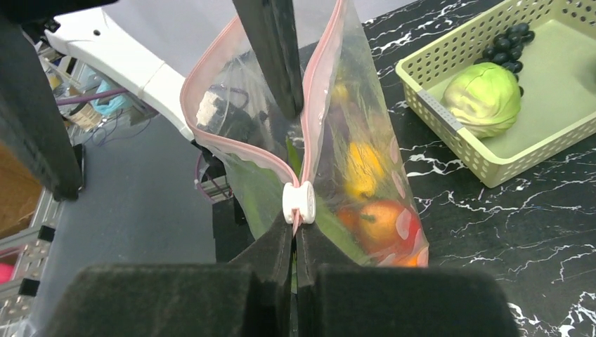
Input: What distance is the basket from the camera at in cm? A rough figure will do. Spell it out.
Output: forty centimetres
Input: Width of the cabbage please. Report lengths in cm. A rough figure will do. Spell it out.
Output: nine centimetres
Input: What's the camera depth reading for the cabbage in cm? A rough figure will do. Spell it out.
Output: thirty-six centimetres
